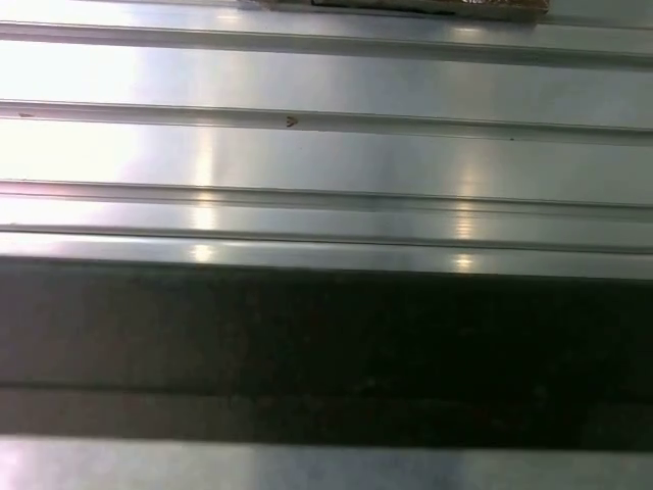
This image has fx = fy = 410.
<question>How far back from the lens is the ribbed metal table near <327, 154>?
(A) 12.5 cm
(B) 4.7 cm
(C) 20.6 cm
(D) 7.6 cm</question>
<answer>C</answer>
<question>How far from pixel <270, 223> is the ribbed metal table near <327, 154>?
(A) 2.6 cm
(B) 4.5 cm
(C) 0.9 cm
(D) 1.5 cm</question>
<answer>B</answer>
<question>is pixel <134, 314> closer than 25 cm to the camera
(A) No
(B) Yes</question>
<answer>B</answer>
